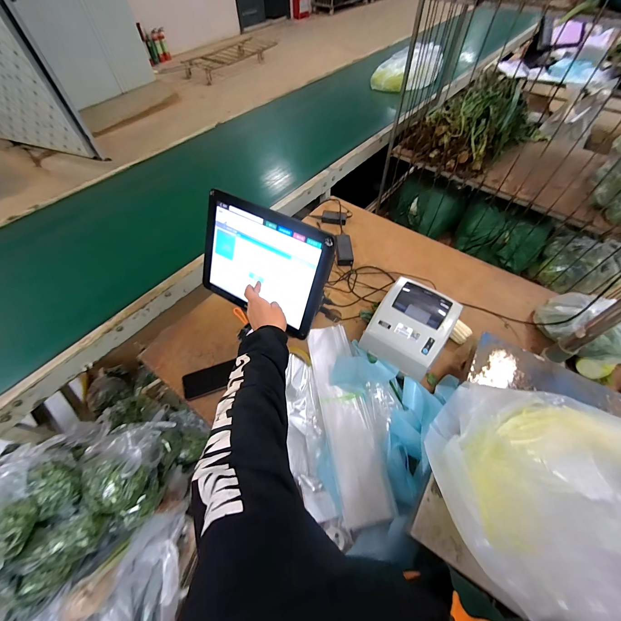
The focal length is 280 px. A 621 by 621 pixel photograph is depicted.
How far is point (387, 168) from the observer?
5.515 feet

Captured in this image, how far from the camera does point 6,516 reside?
650 millimetres

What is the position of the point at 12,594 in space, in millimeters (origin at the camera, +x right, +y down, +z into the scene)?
(-666, 635, 635)

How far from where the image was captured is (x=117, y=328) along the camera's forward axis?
889 mm

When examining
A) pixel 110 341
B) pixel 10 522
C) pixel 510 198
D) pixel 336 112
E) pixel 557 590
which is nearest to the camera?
pixel 557 590

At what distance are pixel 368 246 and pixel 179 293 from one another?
70.1cm

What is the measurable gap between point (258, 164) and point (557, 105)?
2.034 meters

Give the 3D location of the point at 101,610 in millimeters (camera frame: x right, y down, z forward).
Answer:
(-503, 722, 684)

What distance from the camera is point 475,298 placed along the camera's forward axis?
959 mm

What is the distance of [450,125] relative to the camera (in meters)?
1.357

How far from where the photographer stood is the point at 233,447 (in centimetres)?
37.3

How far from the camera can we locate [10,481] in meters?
0.708

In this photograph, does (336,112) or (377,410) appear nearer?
(377,410)

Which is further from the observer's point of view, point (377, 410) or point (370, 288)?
point (370, 288)

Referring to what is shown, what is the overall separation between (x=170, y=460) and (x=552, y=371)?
1118mm

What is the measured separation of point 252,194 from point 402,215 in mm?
1116

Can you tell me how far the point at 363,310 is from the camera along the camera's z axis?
90.0 centimetres

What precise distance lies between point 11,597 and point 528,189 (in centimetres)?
216.2

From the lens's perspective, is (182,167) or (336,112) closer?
(182,167)

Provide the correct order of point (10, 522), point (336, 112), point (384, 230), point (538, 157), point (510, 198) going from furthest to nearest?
1. point (336, 112)
2. point (510, 198)
3. point (538, 157)
4. point (384, 230)
5. point (10, 522)

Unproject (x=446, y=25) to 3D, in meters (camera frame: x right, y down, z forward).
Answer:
(0.652, -1.362, 1.360)

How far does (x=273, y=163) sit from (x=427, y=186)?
1.166 meters

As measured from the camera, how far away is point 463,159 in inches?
55.26
